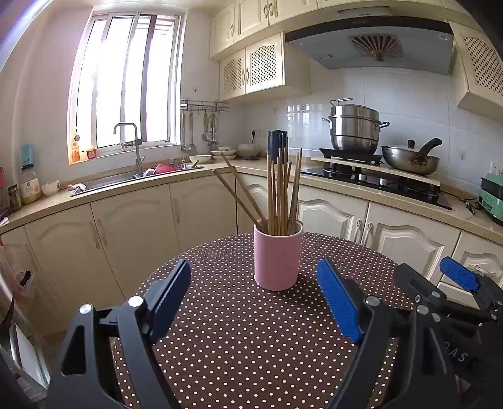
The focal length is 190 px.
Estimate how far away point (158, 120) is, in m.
1.368
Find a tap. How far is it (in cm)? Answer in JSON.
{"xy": [137, 142], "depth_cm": 110.4}
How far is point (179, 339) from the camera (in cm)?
21.9
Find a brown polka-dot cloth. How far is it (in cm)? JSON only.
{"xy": [240, 345], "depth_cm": 21.7}
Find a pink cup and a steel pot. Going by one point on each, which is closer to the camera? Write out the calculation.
Pink cup: at (276, 253), depth ≈ 29.7 cm
Steel pot: at (406, 158), depth ≈ 61.4 cm
Compare the depths: 29.7 < 61.4
Closer to the camera: pink cup
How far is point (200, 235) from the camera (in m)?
1.158
